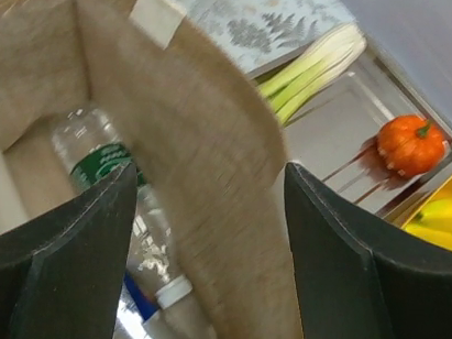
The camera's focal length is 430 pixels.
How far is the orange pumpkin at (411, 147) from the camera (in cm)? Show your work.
Physical size ≈ 7.5 cm
Endpoints: (388, 123), (432, 168)
Size in pixels = √((432 - 388)² + (168 - 123)²) = 63 px
Depth = focal length × physical size / size in pixels = 430 × 7.5 / 63 = 51.2 cm
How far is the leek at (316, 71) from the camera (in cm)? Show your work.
Physical size ≈ 5.5 cm
Endpoints: (303, 54), (327, 85)
Size in pixels = √((327 - 303)² + (85 - 54)²) = 39 px
Depth = focal length × physical size / size in pixels = 430 × 5.5 / 39 = 60.6 cm
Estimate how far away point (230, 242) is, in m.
0.358
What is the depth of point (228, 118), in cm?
31.3
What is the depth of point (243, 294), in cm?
32.9
